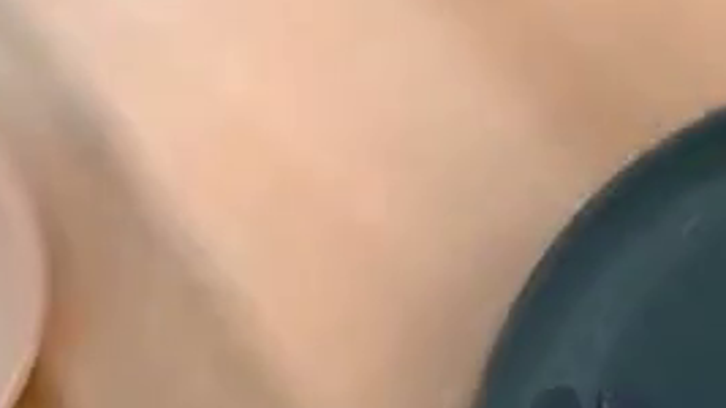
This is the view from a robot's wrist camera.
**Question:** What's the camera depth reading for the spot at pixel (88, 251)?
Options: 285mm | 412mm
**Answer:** 412mm

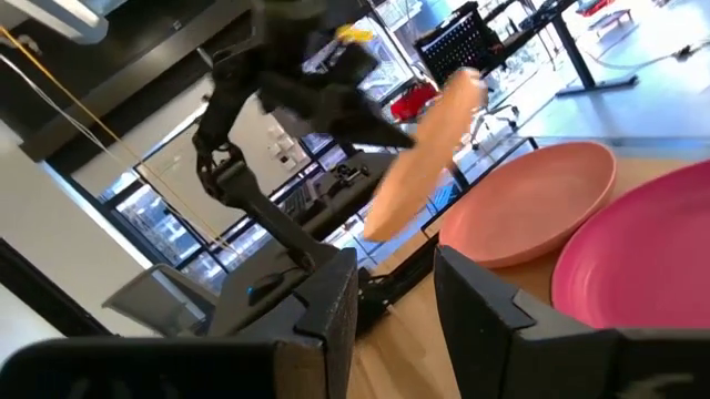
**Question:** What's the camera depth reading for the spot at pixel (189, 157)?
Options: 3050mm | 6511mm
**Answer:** 3050mm

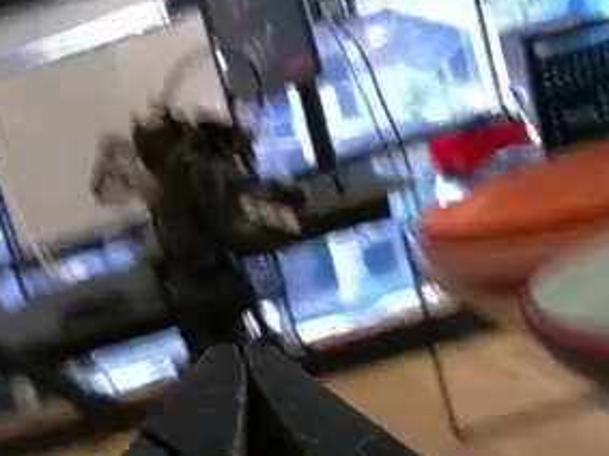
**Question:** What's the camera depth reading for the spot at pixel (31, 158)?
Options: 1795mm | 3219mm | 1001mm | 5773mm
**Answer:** 3219mm

